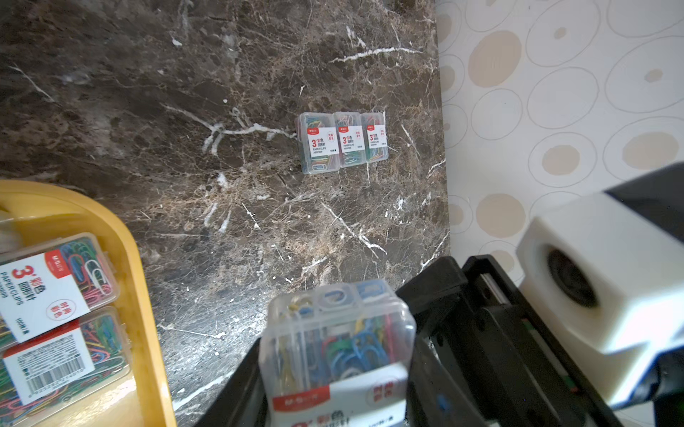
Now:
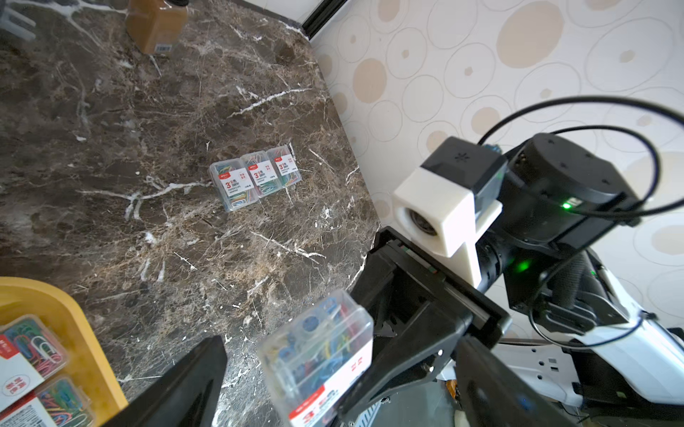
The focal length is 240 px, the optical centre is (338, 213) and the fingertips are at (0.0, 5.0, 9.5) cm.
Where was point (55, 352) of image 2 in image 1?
[106, 282]
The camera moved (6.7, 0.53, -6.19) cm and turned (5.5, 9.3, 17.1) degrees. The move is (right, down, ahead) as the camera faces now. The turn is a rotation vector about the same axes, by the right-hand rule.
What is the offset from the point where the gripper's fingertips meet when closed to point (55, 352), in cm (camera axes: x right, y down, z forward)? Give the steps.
Match in image 1: (106, 282)
Lens distortion: small, but non-square pixels can throw off triangulation
Depth ≈ 20.0 cm
Right of the camera ≈ -23.7 cm
Down from the camera ≈ 10.9 cm
From the fingertips = (right, down, depth) − fingertips = (-23.7, 10.9, 20.0) − (0.0, 5.0, 9.5) = (-23.7, 5.9, 10.5) cm
Between the fingers? no
